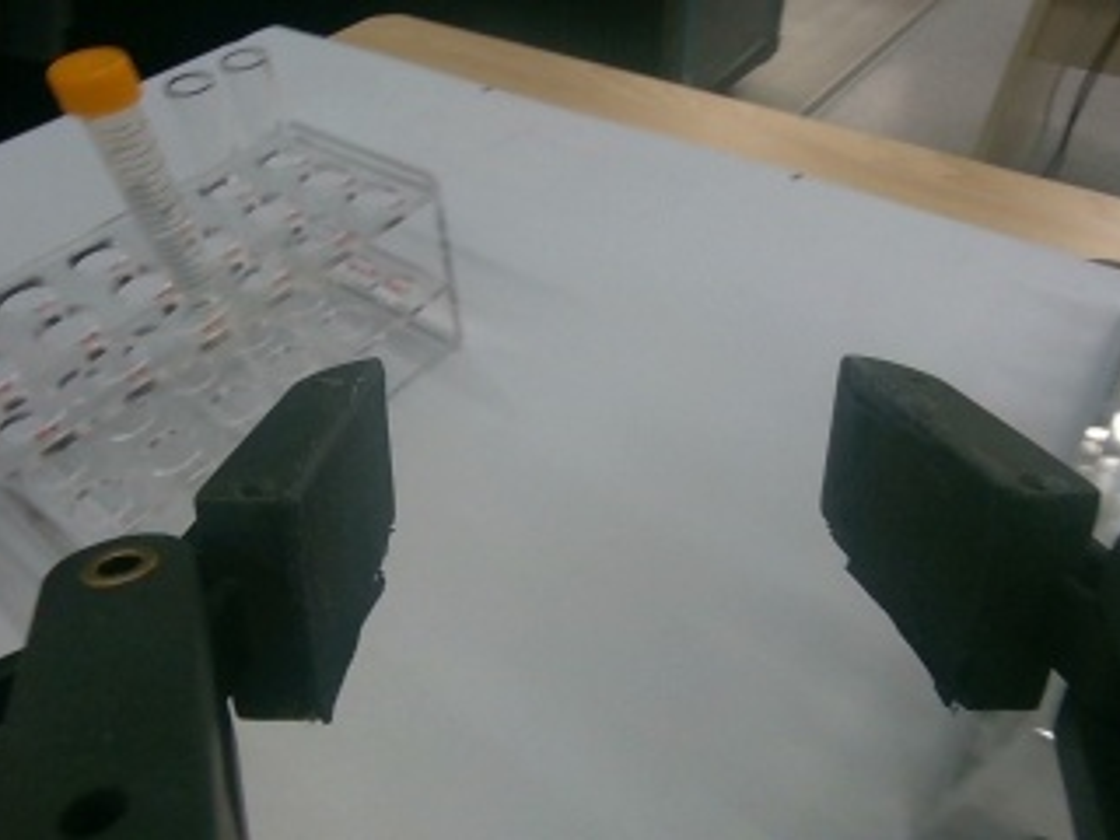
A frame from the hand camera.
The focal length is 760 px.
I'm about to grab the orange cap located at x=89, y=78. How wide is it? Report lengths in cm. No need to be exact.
~2 cm
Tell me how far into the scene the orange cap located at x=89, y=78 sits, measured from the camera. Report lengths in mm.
~204 mm
